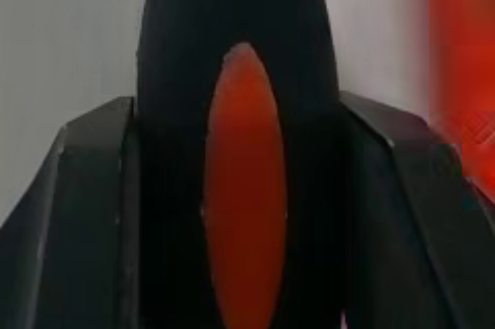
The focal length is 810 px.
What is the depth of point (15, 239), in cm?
7.5
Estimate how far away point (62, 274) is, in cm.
6.5
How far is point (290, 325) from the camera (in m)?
0.083
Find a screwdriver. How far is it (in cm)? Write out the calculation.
Position in the image: (237, 58)
Endpoints: (140, 29), (329, 25)
Apparent size = sqrt((329 - 140)^2 + (29 - 25)^2) = 189 px
True size: about 2.1 cm
Depth = focal length * true size / apparent size = 810 * 2.1 / 189 = 9.0 cm
